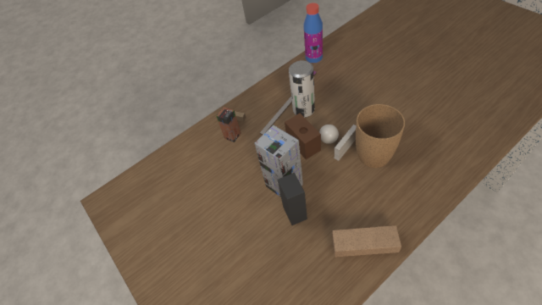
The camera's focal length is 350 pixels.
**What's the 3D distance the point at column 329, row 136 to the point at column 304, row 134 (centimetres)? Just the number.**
6.0

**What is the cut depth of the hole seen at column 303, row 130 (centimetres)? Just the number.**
0.7

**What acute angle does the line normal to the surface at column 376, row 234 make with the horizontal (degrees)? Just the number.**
90

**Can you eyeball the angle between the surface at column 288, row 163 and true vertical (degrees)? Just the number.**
0

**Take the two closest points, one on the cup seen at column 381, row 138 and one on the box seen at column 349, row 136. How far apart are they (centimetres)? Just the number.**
1.2

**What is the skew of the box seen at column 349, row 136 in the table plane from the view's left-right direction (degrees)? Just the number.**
51

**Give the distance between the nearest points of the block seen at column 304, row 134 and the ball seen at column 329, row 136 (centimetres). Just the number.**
1.0

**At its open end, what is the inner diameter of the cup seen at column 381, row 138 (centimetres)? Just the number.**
8.4

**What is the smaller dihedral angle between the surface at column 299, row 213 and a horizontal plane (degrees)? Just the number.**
90

